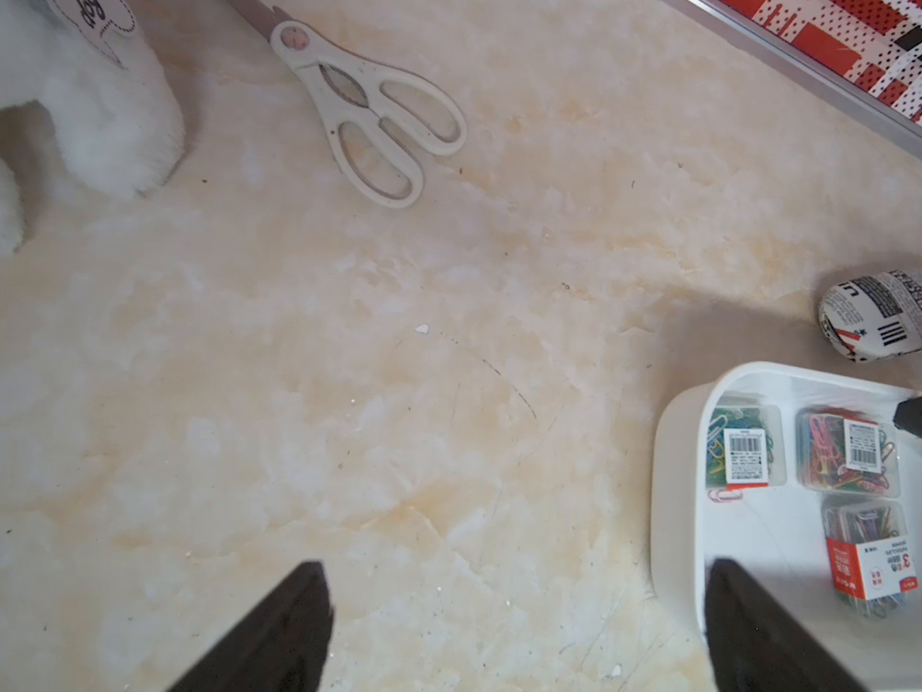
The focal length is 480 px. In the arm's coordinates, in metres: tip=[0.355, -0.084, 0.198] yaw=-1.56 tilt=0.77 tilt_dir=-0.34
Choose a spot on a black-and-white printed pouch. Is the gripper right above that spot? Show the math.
Black-and-white printed pouch: at (895, 314)
Where the gripper would land: (408, 493)
Gap right in the picture ≈ 0.349 m
Gap up in the picture ≈ 0.112 m
Picture right, in the arm's axes = (cos(yaw), sin(yaw)) = (cos(-1.56), sin(-1.56)) = (0.011, -1.000)
Picture up, in the arm's axes = (-sin(yaw), cos(yaw)) = (1.000, 0.011)
Move = gap right × picture right + gap up × picture up = 0.349 × (0.011, -1.000) + 0.112 × (1.000, 0.011) = (0.116, -0.348) m
New position = tip + move = (0.355, -0.084) + (0.116, -0.348) = (0.471, -0.432) m
Length of the move = √(0.116² + (-0.348)²) = 0.367 m
Lined up (within 0.02 m)? 0.367 ≥ 0.02, so no
